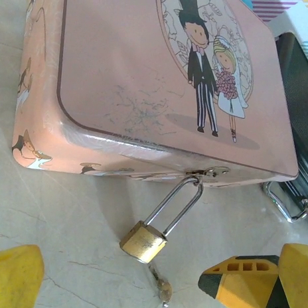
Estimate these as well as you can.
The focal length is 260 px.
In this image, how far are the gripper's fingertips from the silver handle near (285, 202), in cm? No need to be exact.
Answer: 38 cm
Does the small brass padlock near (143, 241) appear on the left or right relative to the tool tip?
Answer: left
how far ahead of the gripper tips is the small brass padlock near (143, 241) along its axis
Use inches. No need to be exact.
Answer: 3 in
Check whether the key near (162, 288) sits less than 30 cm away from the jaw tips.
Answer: yes
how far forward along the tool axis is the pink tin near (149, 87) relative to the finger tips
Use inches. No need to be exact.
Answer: 3 in
